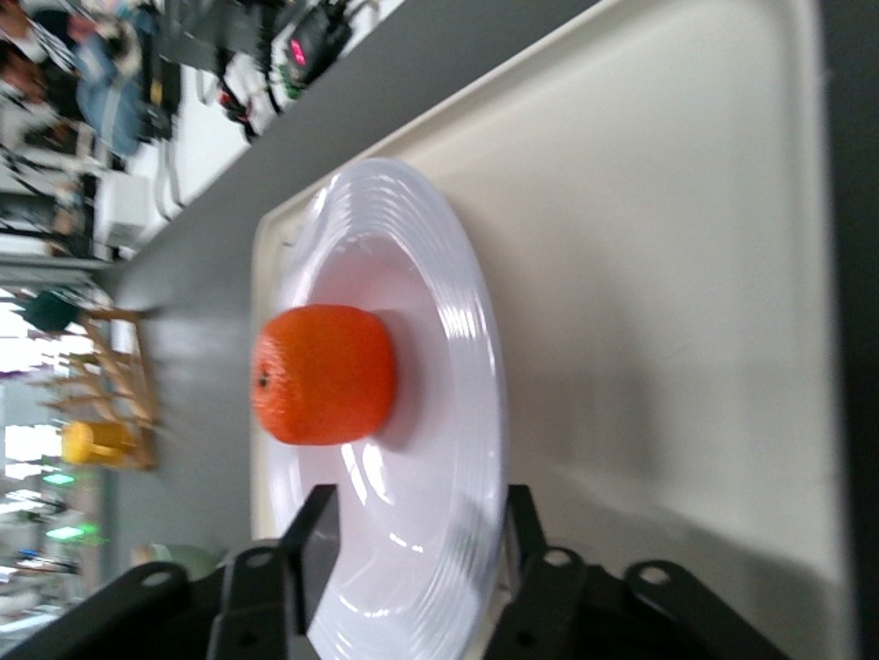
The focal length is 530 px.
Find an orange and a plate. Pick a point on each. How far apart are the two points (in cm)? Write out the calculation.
Orange: at (324, 378), depth: about 22.3 cm
Plate: at (389, 274), depth: about 24.3 cm
Difference in the image plane: about 5.2 cm
Depth difference = 24.3 - 22.3 = 2.0 cm
Total distance = sqrt(difference in the image plane^2 + depth difference^2) = sqrt(5.2^2 + 2.0^2) = 5.6 cm
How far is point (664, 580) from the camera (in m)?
0.10
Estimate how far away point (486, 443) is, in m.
0.14
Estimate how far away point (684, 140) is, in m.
0.15
